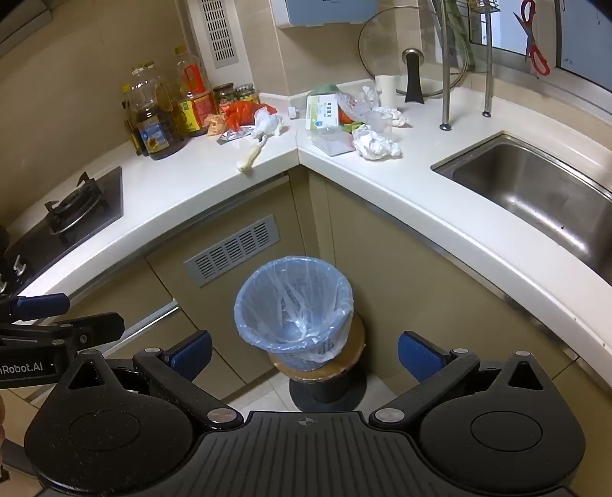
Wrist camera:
What's the camera's distance to the spot at pixel (474, 98)?
Roughly 64.0 cm.

What's the camera's distance to the spot at pixel (495, 180)?
Roughly 59.1 cm.

What's the camera's distance to the spot at pixel (193, 70)?
Roughly 63.3 cm.

What's the camera's distance to the spot at pixel (301, 402)?
Roughly 101.1 cm.

What's the camera's distance to the spot at pixel (166, 108)?
Roughly 64.0 cm.

What's the camera's distance to the spot at pixel (297, 129)?
Roughly 64.2 cm.

Where along the depth axis is the spot at pixel (383, 321), counting from the camera?
Depth: 67.1 cm.

